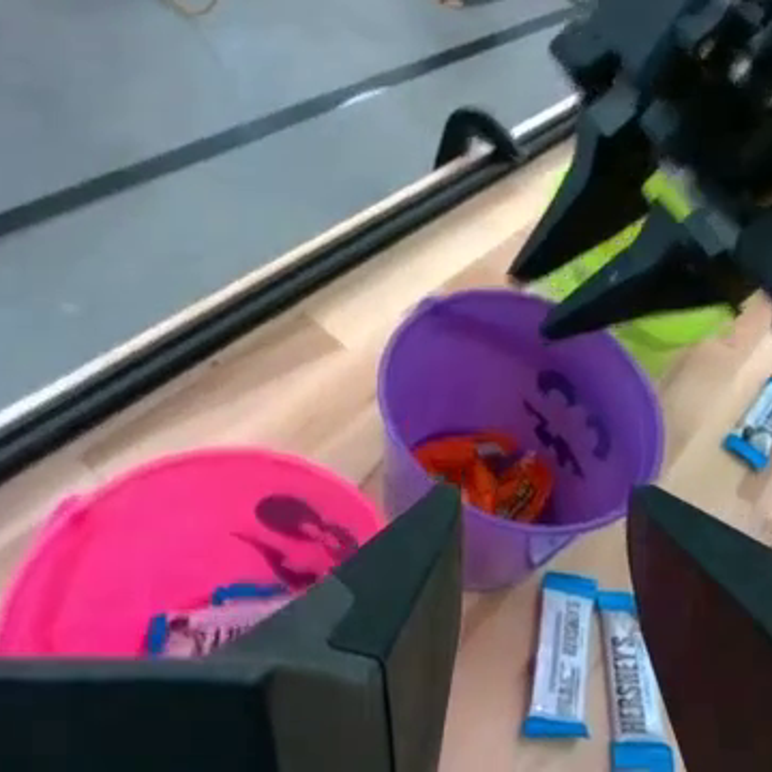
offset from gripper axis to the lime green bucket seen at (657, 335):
3.8 inches right, then 2.3 inches down
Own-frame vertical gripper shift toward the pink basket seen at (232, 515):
down
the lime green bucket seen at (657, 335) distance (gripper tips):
13.5 inches
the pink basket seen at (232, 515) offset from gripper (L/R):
4.9 inches left
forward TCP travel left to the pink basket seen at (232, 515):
7.1 inches
